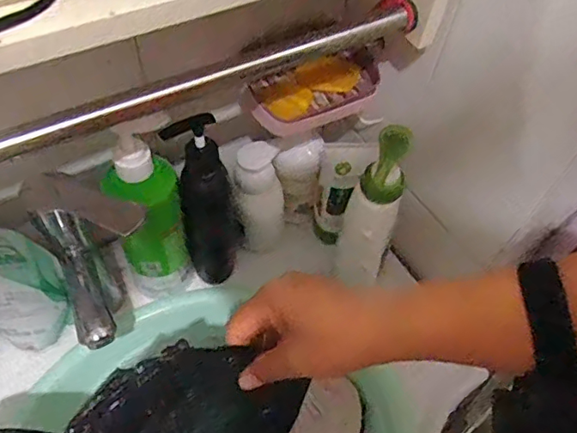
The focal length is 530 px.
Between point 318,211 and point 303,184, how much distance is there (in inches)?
1.68

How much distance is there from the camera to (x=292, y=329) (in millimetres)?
331

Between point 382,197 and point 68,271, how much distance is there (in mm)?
275

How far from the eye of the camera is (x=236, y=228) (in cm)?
56.6

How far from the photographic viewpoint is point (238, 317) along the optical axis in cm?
35.6

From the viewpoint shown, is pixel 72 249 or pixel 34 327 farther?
pixel 34 327

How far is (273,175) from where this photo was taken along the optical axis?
0.545 meters

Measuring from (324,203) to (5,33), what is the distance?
37.5 centimetres

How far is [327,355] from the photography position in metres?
0.324

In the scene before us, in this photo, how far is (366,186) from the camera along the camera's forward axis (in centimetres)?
45.1

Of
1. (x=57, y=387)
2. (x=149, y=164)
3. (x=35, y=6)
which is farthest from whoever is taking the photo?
(x=57, y=387)

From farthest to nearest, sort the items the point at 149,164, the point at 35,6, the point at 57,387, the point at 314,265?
the point at 314,265 > the point at 57,387 > the point at 149,164 > the point at 35,6

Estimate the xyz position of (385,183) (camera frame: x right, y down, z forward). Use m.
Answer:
(0.081, -0.028, 0.442)

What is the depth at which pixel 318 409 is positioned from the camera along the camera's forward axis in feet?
1.581

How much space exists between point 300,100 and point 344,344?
23.1 centimetres

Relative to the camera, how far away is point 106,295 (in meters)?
0.557

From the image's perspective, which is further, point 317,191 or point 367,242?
point 317,191

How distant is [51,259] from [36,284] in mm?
35

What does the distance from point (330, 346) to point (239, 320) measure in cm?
6.7

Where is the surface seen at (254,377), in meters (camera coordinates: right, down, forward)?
(-0.024, 0.112, 0.369)

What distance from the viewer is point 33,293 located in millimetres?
479

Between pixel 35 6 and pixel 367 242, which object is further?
pixel 367 242

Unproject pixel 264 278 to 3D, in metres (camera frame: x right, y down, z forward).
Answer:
(-0.032, 0.083, 0.710)
